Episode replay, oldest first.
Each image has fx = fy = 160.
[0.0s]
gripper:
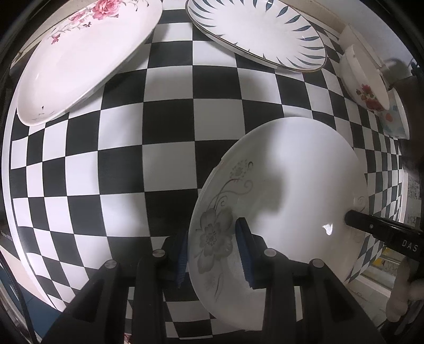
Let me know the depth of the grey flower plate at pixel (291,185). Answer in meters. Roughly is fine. approximately 0.14 metres
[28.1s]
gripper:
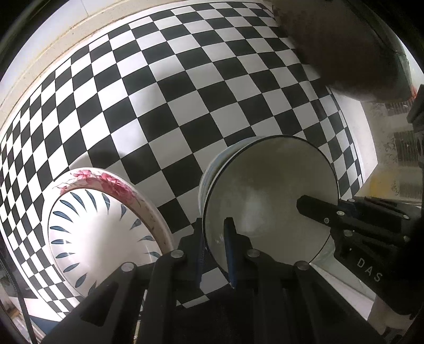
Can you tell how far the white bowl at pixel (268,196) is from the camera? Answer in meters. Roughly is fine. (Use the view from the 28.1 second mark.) approximately 0.15 metres
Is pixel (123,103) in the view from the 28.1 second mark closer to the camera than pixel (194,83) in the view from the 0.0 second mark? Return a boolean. false
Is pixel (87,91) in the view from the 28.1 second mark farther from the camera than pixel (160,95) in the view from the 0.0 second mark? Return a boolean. true
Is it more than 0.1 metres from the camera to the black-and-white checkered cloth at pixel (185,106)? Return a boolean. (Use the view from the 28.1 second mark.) true
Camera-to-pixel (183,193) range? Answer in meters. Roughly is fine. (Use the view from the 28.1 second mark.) approximately 0.20 metres
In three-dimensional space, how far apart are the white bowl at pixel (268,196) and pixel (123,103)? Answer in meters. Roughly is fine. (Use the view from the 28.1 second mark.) approximately 0.22 metres
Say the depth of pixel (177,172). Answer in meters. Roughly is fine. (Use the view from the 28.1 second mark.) approximately 0.20 metres
